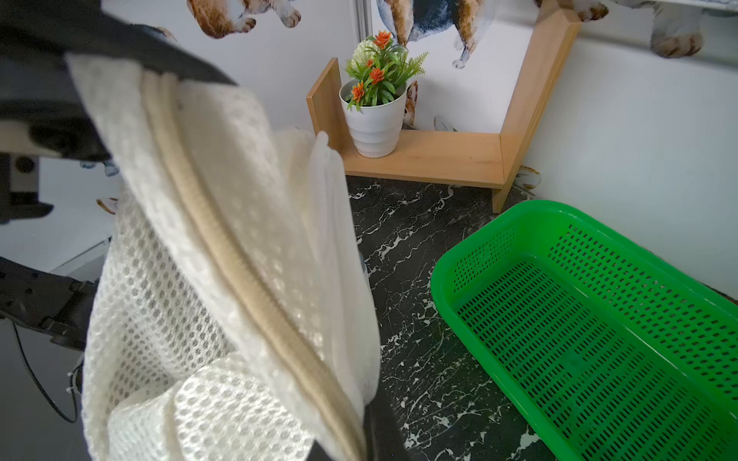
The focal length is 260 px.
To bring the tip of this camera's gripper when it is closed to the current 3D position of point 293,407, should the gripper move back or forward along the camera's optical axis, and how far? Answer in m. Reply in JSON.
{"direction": "back", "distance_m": 0.030}

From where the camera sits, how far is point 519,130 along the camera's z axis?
1.396 ft

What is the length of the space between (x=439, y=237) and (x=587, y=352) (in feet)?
0.868

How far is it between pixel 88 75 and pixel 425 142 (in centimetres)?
56.6

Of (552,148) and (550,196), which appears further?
(550,196)

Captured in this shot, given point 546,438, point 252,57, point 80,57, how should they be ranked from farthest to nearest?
1. point 252,57
2. point 546,438
3. point 80,57

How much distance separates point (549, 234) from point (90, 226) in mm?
955

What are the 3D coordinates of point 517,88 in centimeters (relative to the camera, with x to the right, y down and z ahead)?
(28.6, -24.2, 46.1)

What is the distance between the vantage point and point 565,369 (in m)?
0.354

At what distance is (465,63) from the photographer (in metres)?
0.546

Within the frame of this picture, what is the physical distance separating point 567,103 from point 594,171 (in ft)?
0.400

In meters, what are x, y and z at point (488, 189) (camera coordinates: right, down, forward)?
(0.286, -0.090, 0.566)

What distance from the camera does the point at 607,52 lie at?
0.367 metres

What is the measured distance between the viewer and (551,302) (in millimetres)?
408

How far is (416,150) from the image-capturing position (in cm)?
55.3

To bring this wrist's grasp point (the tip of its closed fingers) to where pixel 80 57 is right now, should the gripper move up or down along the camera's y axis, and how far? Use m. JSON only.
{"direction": "up", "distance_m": 0.092}

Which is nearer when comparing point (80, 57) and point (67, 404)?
point (80, 57)

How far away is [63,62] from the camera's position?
65mm

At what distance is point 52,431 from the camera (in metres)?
0.397

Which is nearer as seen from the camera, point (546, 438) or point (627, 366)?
point (546, 438)

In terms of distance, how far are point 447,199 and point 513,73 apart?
24.5 centimetres

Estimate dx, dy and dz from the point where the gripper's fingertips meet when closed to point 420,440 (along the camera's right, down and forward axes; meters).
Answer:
(0.079, 0.197, 0.235)

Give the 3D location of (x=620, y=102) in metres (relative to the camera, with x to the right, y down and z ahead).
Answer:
(0.391, -0.183, 0.384)

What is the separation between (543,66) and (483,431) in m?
0.461

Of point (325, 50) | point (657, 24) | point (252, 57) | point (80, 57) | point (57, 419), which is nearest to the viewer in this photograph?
point (80, 57)

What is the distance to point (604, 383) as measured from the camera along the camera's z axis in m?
0.340

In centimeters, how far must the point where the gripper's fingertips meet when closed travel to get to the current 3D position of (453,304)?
36.3
